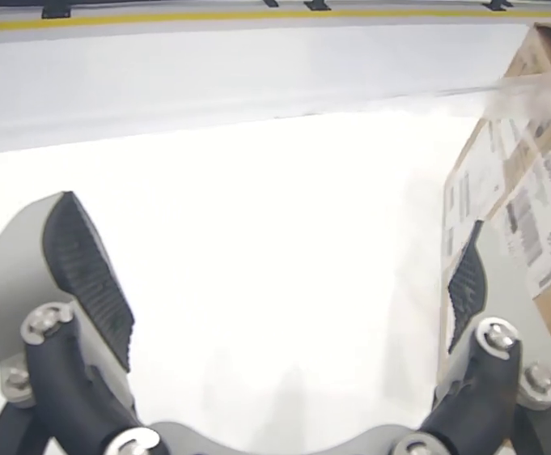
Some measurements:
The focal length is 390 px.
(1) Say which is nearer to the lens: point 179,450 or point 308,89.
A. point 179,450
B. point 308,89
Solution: A
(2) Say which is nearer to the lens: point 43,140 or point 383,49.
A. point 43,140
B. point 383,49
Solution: A
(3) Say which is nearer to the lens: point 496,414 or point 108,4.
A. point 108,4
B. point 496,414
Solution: B
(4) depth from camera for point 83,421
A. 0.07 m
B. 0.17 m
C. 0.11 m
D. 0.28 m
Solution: A
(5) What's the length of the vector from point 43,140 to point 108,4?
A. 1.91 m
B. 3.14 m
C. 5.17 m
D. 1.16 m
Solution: D
